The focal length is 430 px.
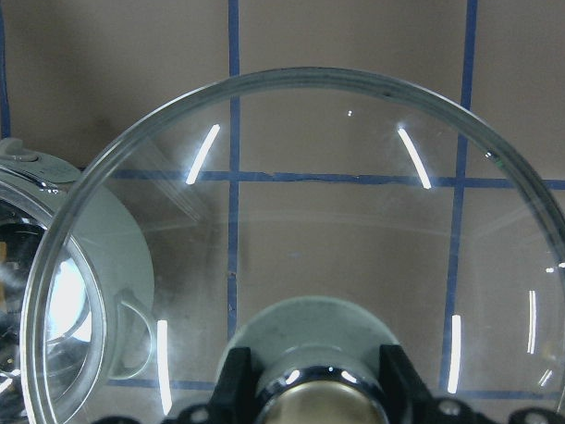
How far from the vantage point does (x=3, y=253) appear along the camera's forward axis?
402 mm

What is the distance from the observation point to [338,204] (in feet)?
1.489

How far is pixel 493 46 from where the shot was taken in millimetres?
428

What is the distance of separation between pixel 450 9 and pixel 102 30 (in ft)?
1.144

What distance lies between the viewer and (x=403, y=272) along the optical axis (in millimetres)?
462

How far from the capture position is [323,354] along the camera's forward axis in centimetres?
13.6

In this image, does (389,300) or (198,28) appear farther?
(389,300)

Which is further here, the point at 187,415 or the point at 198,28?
the point at 198,28

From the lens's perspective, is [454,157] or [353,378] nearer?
[353,378]

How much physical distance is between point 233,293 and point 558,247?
0.343m

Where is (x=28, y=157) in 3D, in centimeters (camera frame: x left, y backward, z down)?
(21.6, -36.4, -4.6)

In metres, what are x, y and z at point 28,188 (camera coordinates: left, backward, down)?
(0.195, -0.329, -0.018)

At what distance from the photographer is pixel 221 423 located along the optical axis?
0.350 feet

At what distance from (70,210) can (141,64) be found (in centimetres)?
31.0

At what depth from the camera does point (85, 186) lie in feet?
0.565

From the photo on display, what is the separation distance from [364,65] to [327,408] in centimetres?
37.7

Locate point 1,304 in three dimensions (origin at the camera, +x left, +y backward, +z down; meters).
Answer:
(0.269, -0.408, 0.088)

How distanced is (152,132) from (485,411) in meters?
0.490

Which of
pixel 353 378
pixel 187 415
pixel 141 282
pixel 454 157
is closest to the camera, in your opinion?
pixel 187 415

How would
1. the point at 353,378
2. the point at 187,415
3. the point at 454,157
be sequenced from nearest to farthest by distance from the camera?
1. the point at 187,415
2. the point at 353,378
3. the point at 454,157

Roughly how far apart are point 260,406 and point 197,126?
35.9 centimetres

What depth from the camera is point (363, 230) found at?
1.500 ft

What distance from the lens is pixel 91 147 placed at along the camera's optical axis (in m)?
0.451
